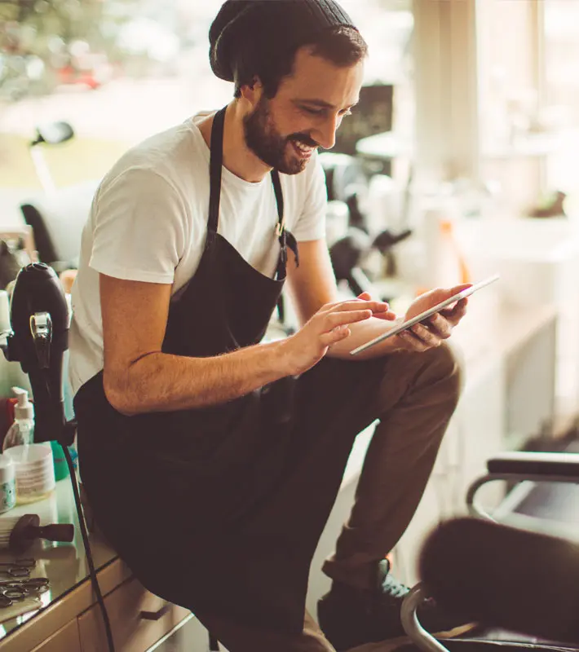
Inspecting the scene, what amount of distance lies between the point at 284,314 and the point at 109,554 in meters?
0.90

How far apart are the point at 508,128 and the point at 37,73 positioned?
1827 millimetres

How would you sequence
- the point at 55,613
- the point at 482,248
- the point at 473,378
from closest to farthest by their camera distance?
1. the point at 55,613
2. the point at 473,378
3. the point at 482,248

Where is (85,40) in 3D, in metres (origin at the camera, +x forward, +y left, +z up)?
(2.43, 0.63, 0.89)

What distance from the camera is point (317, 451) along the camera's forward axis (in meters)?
1.32

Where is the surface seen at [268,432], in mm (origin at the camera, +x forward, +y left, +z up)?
(1383, 37, -187)

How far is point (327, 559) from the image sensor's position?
59.1 inches

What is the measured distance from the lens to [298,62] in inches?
49.9

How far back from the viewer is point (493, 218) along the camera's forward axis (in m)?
2.92

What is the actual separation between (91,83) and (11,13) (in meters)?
0.35

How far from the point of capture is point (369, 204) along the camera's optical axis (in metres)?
2.72

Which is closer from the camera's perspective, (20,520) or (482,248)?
(20,520)

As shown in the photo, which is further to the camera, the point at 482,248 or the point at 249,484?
the point at 482,248

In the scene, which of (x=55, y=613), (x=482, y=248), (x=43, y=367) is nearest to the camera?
(x=55, y=613)

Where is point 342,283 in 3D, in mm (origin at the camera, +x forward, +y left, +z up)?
(2373, -161, 129)

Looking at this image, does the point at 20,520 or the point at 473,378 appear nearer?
the point at 20,520

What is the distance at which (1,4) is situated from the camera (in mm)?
2209

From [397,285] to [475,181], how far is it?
1.89ft

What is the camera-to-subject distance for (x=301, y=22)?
1255mm

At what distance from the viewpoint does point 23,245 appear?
1959mm

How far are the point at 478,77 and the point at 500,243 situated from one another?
25.1 inches

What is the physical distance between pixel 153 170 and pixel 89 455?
19.0 inches

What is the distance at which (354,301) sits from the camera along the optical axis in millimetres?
1225
